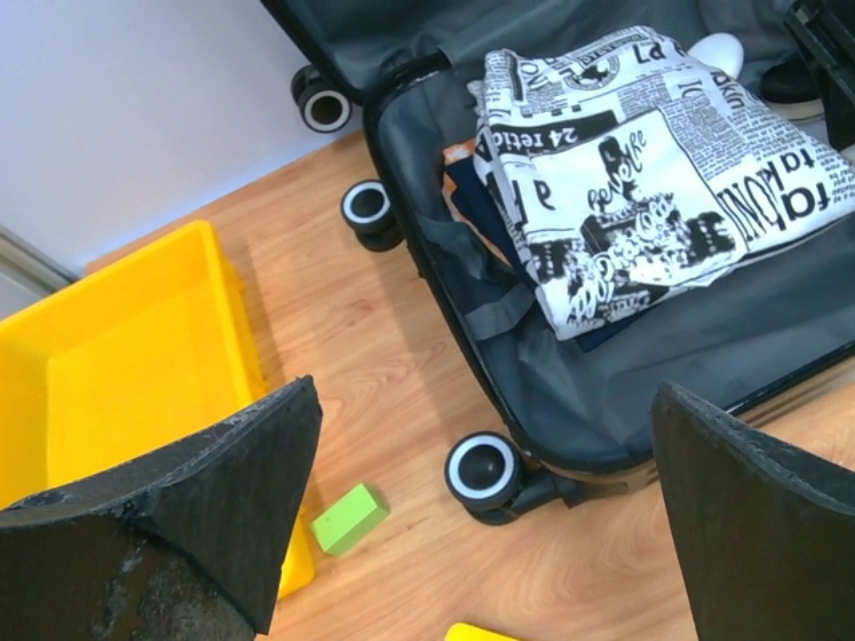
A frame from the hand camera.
> If the luggage @ (819, 313) and the small green block @ (356, 514) were accidentally swapped, on which side of the small green block @ (356, 514) would the luggage @ (819, 313) then be, left or right?
Left.
> Viewing the camera frame correctly, on which side of the gripper is the small green block @ (356, 514), left or right?
Left.
> Cutting the photo along a vertical line between the black wheel @ (485, 464) and the luggage @ (819, 313), which half, right or left, would the black wheel @ (485, 464) end up in?
Left.
